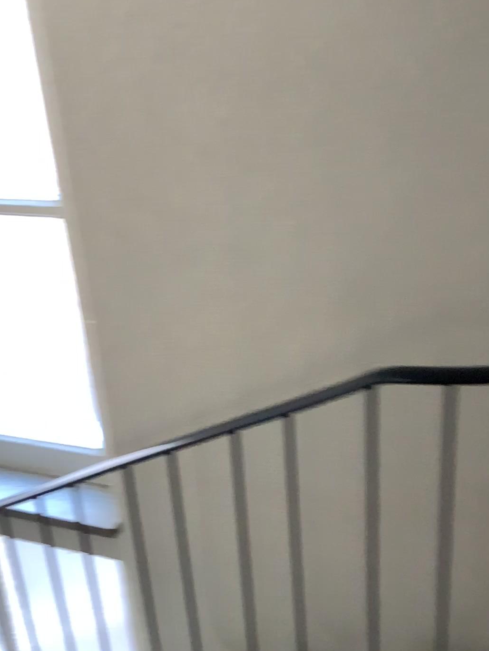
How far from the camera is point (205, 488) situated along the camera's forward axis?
2191mm

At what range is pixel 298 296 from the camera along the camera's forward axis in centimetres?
181

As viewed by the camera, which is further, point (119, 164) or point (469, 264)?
point (119, 164)

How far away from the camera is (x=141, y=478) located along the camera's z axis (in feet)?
7.50

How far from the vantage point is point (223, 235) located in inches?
71.7

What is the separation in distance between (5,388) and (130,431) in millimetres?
835

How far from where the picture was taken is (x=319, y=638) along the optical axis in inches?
88.6

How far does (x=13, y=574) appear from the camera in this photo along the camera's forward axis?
311cm

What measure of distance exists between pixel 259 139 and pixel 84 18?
50 cm

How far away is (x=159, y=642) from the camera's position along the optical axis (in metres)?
2.52

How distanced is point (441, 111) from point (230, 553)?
141 centimetres

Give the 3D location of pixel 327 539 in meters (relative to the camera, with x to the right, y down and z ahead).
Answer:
(0.23, 0.58, 2.09)

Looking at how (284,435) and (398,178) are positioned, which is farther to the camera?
(284,435)

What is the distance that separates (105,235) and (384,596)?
1.23 metres

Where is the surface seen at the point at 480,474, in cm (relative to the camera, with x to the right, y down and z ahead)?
(57, 36, 182)

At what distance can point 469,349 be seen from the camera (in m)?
1.71

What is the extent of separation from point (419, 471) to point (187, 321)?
27.4 inches

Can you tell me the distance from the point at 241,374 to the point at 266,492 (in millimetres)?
367

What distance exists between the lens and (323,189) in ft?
5.49

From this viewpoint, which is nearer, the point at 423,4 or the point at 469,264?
the point at 423,4

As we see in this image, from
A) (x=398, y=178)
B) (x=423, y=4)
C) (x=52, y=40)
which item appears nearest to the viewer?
(x=423, y=4)

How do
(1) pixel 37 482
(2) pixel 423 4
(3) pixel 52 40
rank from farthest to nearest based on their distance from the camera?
(1) pixel 37 482 > (3) pixel 52 40 > (2) pixel 423 4

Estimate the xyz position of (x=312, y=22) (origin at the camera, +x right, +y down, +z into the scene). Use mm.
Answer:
(140, -624, 1530)
